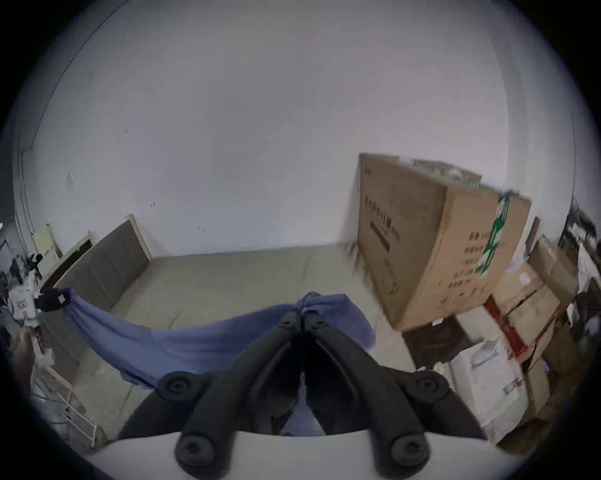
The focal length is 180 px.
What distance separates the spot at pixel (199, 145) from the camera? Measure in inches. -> approx. 29.3 in
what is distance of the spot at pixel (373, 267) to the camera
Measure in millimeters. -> approx. 763 mm
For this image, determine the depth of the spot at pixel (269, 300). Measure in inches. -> approx. 27.9 in
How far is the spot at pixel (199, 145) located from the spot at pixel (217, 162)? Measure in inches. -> approx. 5.7 in
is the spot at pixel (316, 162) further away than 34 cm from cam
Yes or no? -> yes
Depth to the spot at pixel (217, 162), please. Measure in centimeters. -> approx. 79.9 cm
